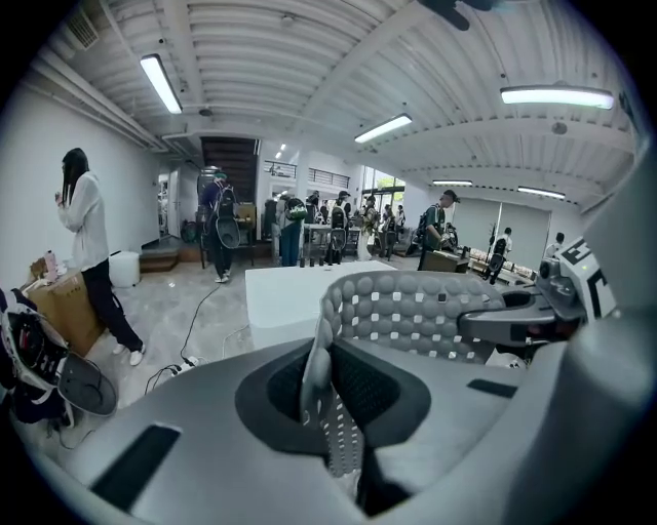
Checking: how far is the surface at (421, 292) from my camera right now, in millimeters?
Estimated at 152 mm.
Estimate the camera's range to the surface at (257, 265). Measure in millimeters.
Looks like 2902 mm.
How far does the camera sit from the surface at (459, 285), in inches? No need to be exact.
Approximately 6 in.
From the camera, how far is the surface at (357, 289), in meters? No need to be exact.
Close to 0.16 m.
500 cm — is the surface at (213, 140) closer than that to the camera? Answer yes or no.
yes
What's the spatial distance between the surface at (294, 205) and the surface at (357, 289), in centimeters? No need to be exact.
approx 261 cm
